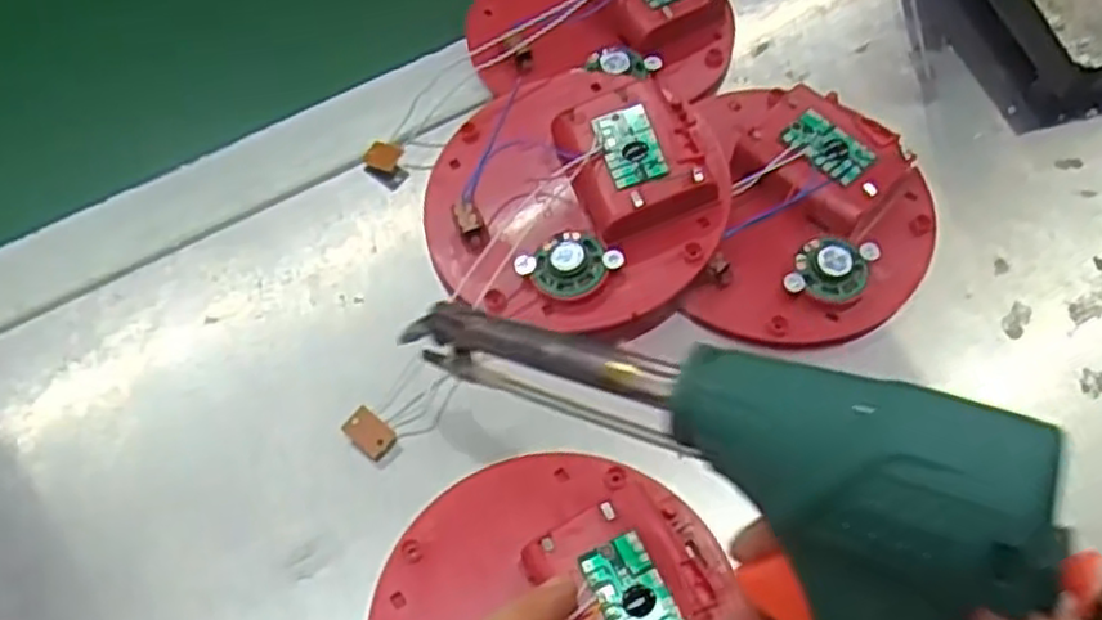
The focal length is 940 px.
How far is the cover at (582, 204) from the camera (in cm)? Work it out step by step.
Edge pixels: (423, 200), (731, 200)
Actual size ~ 12.5 cm
Size in pixels = 731 - 423 = 308 px
Depth = focal length * actual size / size in pixels = 940 * 12.5 / 308 = 38.1 cm
